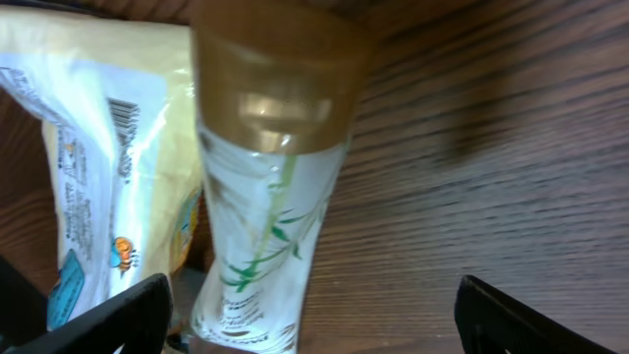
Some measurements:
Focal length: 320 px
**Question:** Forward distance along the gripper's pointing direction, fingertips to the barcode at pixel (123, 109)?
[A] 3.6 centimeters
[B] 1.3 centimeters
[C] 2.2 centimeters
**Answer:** A

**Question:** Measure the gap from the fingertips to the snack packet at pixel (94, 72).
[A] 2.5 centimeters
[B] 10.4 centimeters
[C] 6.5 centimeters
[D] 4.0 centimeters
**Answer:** B

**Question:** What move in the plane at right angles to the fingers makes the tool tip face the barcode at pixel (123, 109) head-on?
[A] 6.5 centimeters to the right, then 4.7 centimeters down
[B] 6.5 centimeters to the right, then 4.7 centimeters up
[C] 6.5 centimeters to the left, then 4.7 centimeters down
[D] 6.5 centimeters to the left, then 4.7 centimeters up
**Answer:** D

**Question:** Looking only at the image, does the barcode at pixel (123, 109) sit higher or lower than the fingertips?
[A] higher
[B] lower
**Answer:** A

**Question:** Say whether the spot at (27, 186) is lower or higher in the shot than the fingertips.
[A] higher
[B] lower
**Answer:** A

